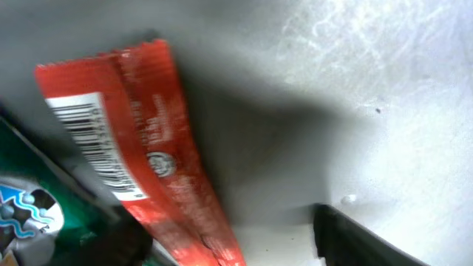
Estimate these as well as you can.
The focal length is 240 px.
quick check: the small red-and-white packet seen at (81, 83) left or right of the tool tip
To grasp the small red-and-white packet seen at (81, 83), the jaws have to slide left.

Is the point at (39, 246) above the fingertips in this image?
No.

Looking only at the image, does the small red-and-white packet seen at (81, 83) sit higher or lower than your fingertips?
In the image, the small red-and-white packet seen at (81, 83) appears higher than the fingertips.

